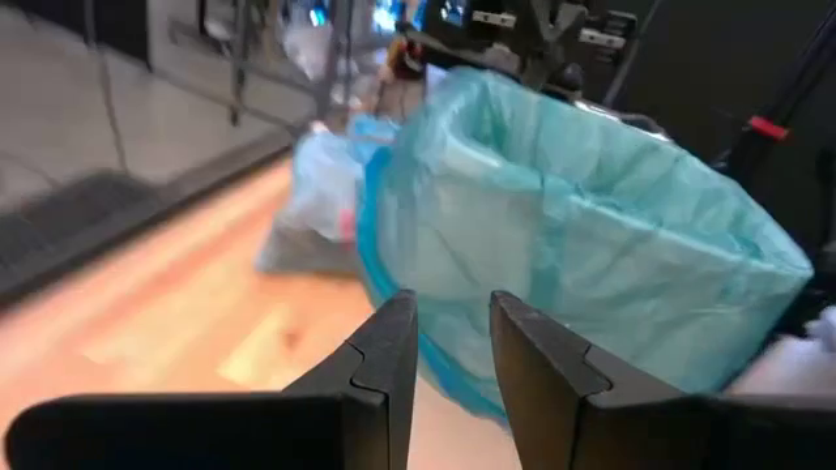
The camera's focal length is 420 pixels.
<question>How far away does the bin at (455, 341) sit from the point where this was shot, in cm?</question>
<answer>Around 20.3 cm</answer>
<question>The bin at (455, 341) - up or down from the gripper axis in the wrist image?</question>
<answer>Down</answer>
